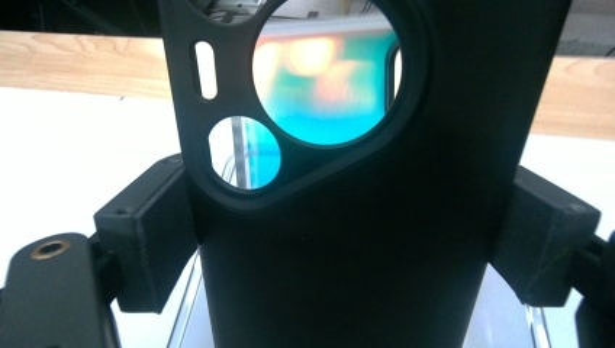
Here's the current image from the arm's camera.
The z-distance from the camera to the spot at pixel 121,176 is 8.3 inches.
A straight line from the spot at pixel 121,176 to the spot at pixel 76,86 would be 6.2 inches long.
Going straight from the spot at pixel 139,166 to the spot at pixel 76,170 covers 1.9 inches.
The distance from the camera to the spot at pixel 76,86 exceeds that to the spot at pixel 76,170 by 3.2 inches.
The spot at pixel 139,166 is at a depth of 8.5 inches.
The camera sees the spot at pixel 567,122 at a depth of 9.0 inches.
